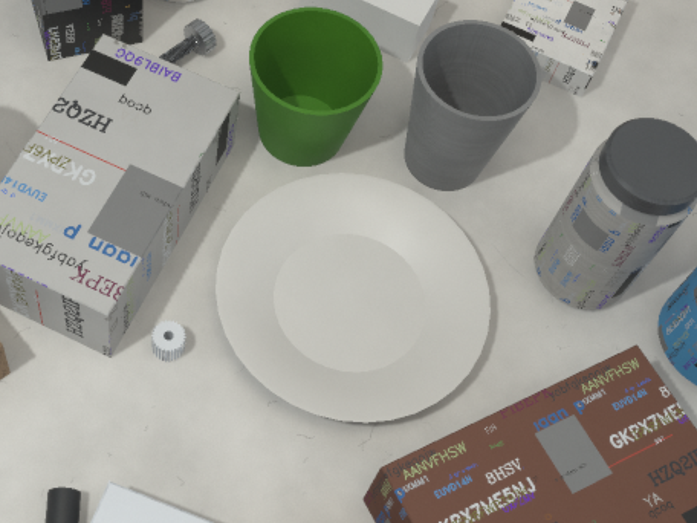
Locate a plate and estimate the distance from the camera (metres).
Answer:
[352, 297], 0.722 metres

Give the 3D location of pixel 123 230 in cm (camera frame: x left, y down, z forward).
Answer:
(12.8, -1.8, 65.5)

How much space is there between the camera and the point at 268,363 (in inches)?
26.85

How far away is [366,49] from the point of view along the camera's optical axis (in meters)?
0.73

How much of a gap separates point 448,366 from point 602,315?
11.4 centimetres

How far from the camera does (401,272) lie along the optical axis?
2.411 ft

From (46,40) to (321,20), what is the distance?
0.18m

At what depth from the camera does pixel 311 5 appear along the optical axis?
2.664ft

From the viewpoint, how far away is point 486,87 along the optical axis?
75.3 centimetres

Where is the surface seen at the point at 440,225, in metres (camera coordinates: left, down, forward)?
(-0.057, -0.023, 0.741)

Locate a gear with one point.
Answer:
[168, 341]

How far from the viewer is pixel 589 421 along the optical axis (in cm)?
64.6

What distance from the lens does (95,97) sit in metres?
0.69

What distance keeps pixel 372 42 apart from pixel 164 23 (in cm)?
16.7

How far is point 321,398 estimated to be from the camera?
67.7 cm

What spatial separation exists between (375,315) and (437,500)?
0.467ft
